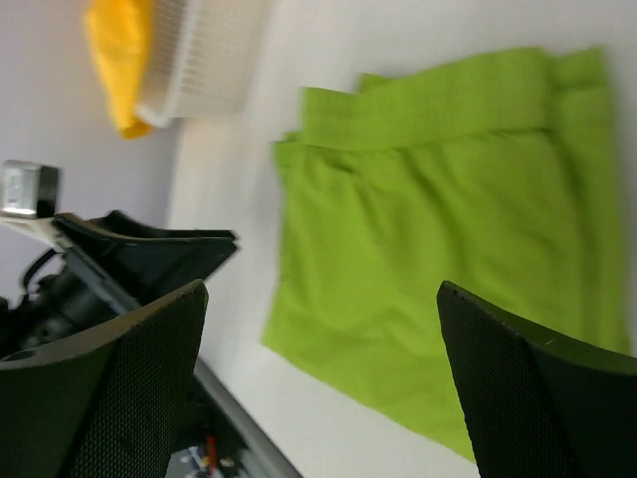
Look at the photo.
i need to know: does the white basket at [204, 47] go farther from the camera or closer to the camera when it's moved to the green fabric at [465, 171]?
Closer.
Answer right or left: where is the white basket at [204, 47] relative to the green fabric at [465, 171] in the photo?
Left.
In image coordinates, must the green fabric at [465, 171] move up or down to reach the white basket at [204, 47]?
Up.
